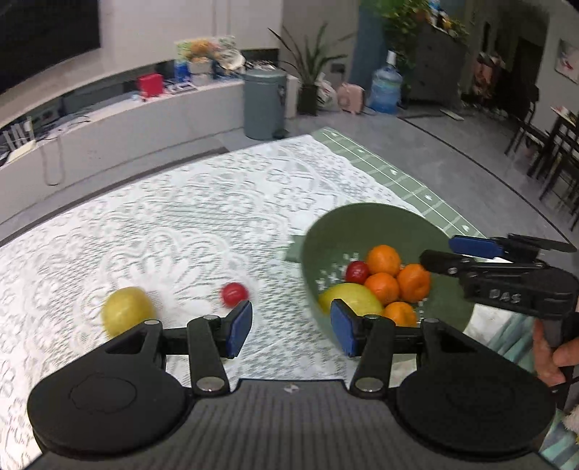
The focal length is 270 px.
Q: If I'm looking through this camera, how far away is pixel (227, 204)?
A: 42.3 cm.
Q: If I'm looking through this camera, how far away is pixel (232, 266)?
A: 33.8 cm.
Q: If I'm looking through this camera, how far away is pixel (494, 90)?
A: 306.5 cm.
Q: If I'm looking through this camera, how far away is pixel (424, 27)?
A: 169.5 cm.
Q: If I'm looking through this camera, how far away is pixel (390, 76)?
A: 187.0 cm.
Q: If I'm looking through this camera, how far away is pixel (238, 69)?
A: 142.0 cm.
